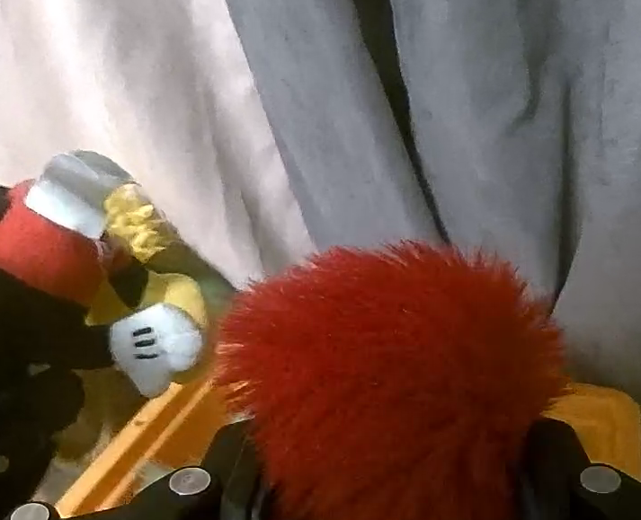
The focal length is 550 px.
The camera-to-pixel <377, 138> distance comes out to 28.9 centimeters.
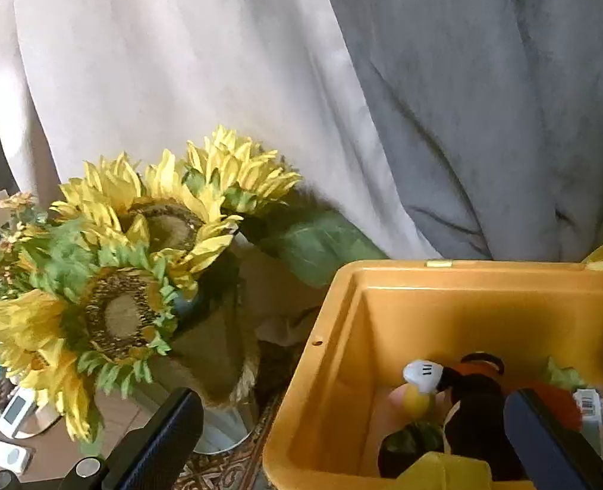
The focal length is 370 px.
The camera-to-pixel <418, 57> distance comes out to 23.2 centimeters.
